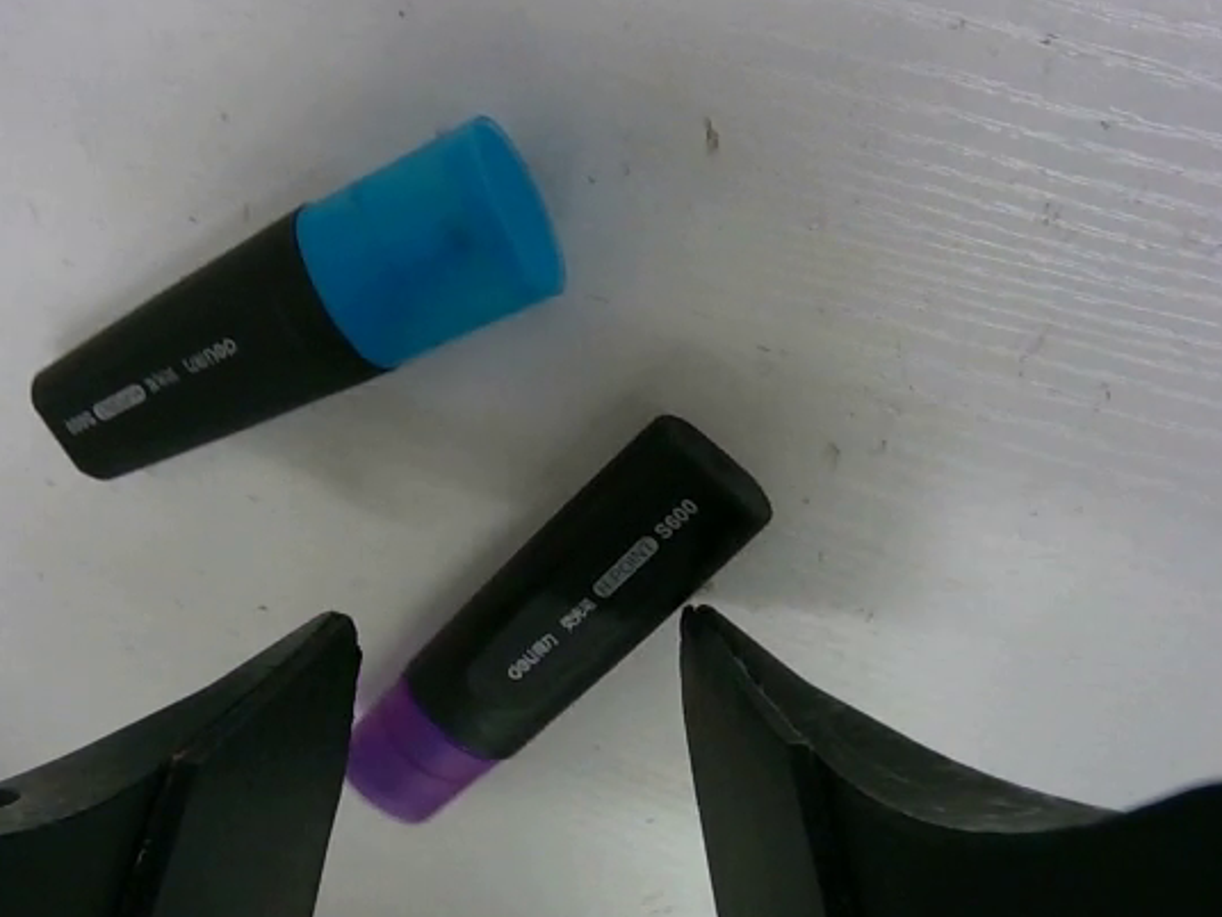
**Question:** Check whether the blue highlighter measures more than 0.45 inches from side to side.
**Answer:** yes

